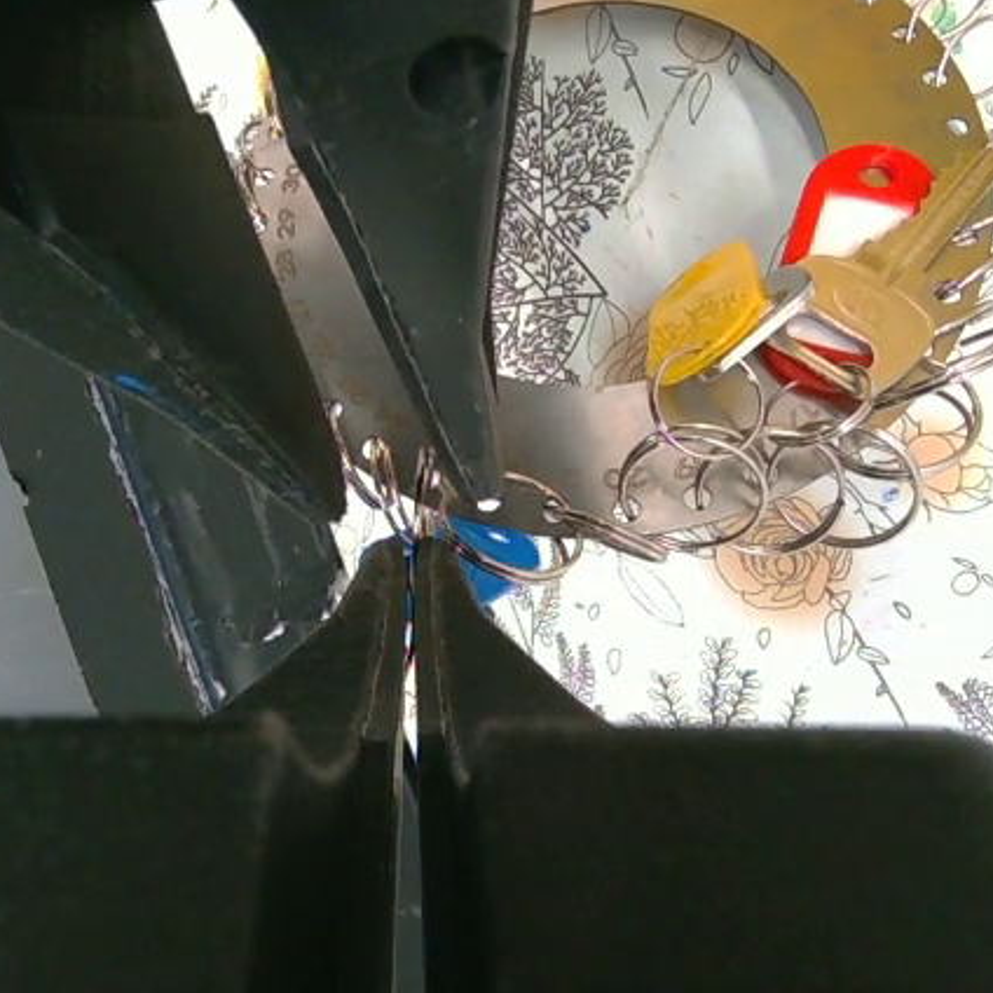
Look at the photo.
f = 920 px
[request] Of the red key located at [860, 190] or the yellow key located at [710, 307], which one would someone be wrong to call the one on the right in this photo?
[reply] the yellow key
[request] If the red key located at [860, 190] were pushed a little toward the left edge of the frame, would it get farther from the centre?
[reply] no
[request] To move the yellow key located at [710, 307] farther from the frame's centre, would a right or left pan of the camera help?
[reply] left
